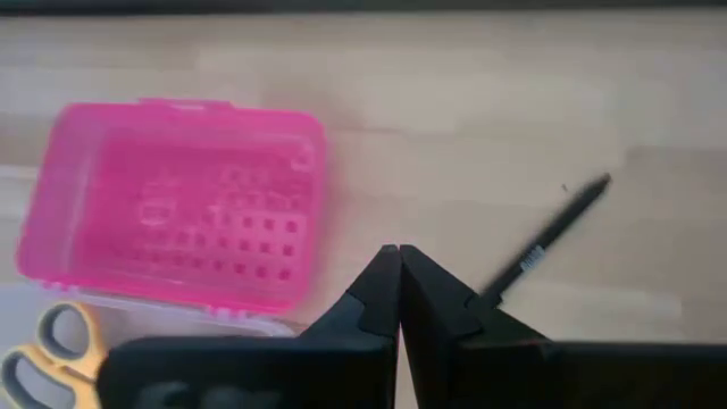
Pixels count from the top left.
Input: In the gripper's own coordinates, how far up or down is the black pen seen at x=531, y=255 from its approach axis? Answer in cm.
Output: Down: 6cm
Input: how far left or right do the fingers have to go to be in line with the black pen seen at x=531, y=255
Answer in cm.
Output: Right: 10cm
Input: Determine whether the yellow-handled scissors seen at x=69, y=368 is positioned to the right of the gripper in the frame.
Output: Nope
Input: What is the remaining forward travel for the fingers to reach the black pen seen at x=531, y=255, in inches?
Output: 4in
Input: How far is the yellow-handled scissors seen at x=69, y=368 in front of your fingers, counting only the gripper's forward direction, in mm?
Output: 99mm
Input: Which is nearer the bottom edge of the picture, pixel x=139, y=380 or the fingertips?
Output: Pixel x=139, y=380
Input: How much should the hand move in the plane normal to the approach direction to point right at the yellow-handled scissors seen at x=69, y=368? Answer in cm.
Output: Left: 21cm, down: 14cm
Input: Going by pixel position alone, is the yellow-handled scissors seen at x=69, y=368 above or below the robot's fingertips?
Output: Below
